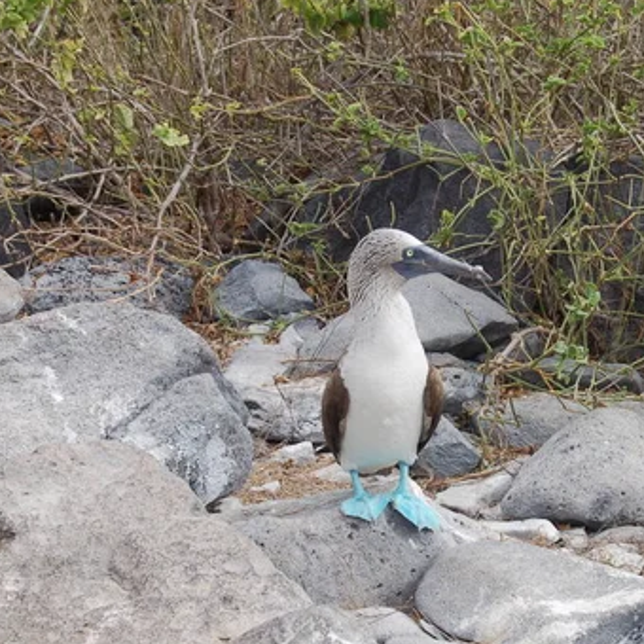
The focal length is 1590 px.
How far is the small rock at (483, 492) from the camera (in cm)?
535.9
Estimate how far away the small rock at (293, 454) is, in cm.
572.7
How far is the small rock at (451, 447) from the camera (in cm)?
559.4
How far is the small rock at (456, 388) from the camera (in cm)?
609.0
